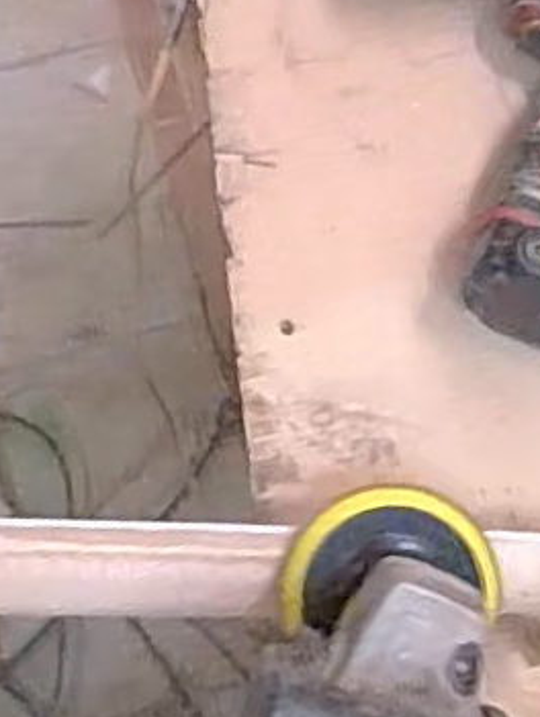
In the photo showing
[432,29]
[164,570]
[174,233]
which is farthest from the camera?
[174,233]

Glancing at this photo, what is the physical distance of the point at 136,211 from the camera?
1376mm

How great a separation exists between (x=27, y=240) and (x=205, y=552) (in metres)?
0.926

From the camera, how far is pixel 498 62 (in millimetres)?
644

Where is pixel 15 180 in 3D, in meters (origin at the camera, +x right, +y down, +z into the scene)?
(-0.310, -0.218, 1.400)

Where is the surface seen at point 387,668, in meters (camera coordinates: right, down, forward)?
(0.044, 0.113, 0.430)

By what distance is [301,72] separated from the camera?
0.645m

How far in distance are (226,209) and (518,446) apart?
0.657 feet

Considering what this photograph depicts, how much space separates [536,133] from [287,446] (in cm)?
20.6

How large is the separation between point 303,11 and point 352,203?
125 millimetres

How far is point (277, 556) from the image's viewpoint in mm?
523

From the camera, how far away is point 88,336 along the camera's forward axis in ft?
4.441

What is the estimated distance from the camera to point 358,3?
0.659 meters

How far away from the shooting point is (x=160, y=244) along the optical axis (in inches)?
53.83

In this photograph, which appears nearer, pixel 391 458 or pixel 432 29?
pixel 391 458

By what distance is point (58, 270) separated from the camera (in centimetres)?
137.5

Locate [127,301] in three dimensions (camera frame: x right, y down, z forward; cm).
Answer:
(-16.7, -6.9, 135.8)

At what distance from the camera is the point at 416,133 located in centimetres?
63.7

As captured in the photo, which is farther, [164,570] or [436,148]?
[436,148]

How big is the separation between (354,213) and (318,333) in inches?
2.86

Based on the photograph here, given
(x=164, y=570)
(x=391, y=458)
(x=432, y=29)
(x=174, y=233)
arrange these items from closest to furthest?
(x=164, y=570) → (x=391, y=458) → (x=432, y=29) → (x=174, y=233)

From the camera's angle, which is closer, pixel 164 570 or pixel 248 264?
pixel 164 570

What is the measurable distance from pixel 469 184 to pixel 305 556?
23.3cm
